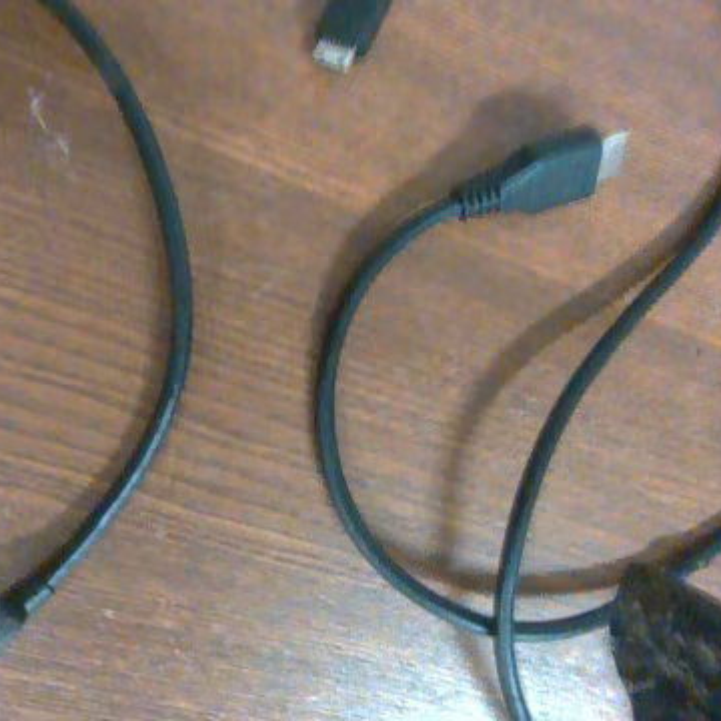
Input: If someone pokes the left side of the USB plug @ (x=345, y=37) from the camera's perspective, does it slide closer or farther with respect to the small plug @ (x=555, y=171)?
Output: closer
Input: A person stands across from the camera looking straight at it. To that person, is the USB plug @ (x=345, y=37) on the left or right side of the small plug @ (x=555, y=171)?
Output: right
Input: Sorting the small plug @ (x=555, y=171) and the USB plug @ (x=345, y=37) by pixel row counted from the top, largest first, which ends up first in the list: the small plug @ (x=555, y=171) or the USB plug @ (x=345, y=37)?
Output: the small plug
